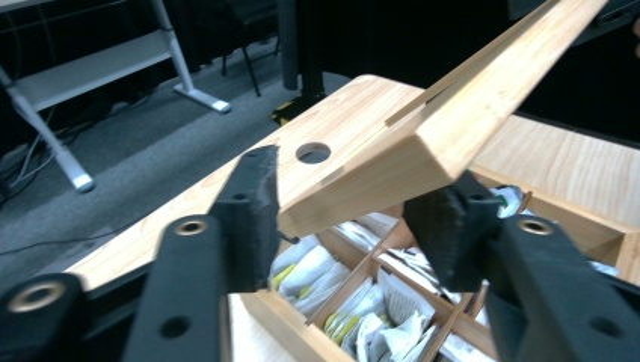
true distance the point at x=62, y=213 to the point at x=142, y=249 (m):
1.3
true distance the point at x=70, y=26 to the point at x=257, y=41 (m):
1.2
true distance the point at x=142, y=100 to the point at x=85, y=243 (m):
1.1
